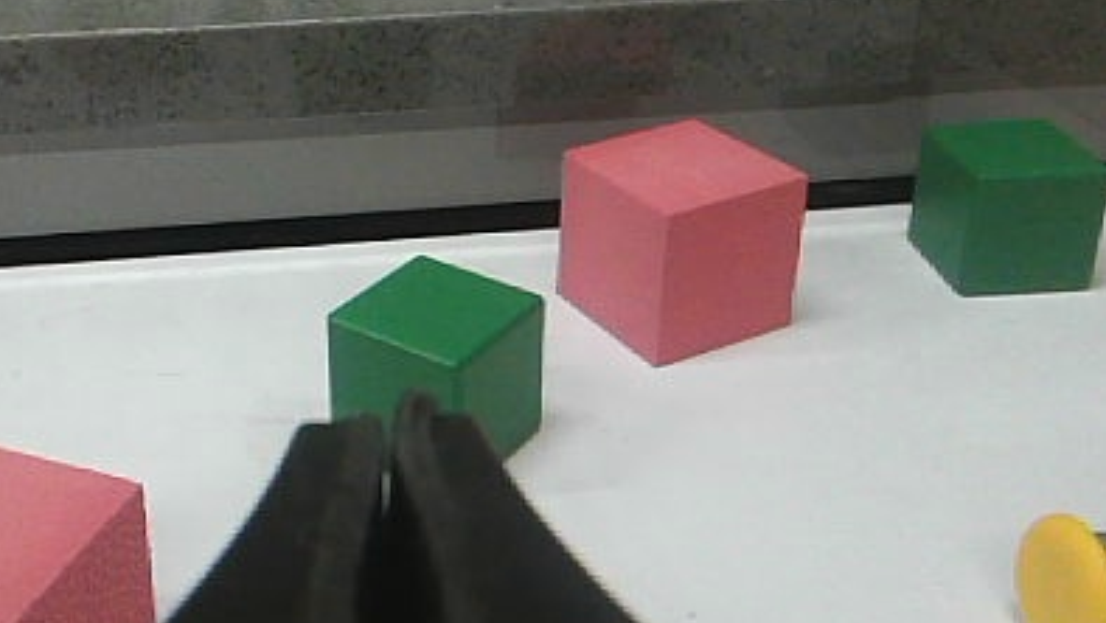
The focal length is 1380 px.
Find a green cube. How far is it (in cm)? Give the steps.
Location: (1009, 197)
Edges: (1010, 122), (1010, 293)
Size in pixels = 293 - 122 = 171 px
Physical size ≈ 6.4 cm
Depth = focal length × physical size / size in pixels = 1380 × 6.4 / 171 = 51.6 cm
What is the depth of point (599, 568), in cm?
37.9
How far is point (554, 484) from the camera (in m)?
0.412
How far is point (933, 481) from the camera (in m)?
0.410
